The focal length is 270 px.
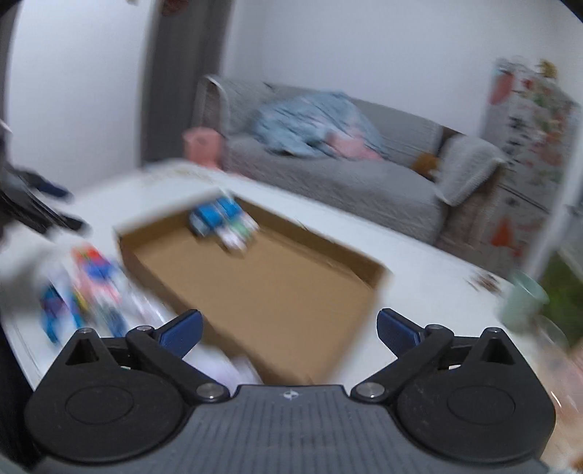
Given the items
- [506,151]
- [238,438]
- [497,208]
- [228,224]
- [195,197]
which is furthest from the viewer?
[497,208]

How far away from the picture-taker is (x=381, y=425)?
0.044m

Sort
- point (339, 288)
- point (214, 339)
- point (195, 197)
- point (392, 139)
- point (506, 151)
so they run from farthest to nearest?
1. point (392, 139)
2. point (506, 151)
3. point (195, 197)
4. point (339, 288)
5. point (214, 339)

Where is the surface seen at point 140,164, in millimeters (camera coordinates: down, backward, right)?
(-542, -1491, -959)

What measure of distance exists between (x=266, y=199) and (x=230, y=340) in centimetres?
41.9

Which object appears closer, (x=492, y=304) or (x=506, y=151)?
(x=492, y=304)

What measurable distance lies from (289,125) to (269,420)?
1488 mm

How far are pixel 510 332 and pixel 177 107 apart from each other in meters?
2.476

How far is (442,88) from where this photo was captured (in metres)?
1.343

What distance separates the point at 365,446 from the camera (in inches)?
1.53

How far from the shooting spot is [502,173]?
0.879 m

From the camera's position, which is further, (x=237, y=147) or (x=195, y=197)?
(x=237, y=147)

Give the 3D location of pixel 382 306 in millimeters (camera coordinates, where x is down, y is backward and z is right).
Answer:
(82, -364, 133)

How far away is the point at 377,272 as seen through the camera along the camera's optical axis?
37.3 centimetres

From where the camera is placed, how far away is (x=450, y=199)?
1.036 metres

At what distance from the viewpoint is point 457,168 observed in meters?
0.994

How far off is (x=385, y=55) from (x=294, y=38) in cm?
67.4

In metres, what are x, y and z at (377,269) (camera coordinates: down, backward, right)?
(0.030, -0.372, 0.126)

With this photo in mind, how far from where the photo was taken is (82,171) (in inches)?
43.86

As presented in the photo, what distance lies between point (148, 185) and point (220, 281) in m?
0.382

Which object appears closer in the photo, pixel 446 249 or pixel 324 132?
pixel 446 249

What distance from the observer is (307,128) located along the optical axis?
1.329 m

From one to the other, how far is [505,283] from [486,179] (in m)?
0.724
